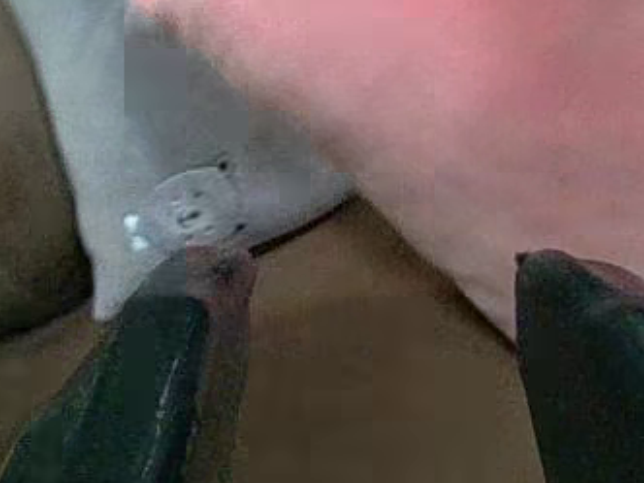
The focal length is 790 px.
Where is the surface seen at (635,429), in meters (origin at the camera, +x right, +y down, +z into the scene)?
(0.026, 0.016, 0.067)

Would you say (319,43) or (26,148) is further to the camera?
(26,148)

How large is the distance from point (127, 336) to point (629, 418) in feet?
0.148

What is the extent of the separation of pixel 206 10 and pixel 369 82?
0.095 metres

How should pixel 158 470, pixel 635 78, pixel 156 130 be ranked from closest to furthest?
pixel 158 470 < pixel 635 78 < pixel 156 130

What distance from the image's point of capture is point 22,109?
584 millimetres

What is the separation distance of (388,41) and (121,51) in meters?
0.243

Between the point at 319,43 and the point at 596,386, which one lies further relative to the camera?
the point at 319,43

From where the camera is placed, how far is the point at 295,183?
646mm

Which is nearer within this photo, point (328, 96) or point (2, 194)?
point (328, 96)

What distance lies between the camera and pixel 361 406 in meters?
0.539

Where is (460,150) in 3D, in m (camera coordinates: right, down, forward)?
(0.072, -0.047, 0.405)

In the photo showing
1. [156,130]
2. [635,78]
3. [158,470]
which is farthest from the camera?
[156,130]

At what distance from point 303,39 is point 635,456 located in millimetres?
352

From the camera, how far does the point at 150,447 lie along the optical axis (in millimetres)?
62

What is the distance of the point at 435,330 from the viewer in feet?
1.877

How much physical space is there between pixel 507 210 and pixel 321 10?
0.472 feet

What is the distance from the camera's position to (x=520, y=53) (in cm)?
37.4

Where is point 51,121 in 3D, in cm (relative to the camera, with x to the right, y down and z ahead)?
(-20.4, -9.1, 59.1)

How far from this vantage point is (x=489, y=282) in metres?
0.465

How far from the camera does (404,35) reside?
0.382m

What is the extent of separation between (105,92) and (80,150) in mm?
51

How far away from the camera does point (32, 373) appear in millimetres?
621
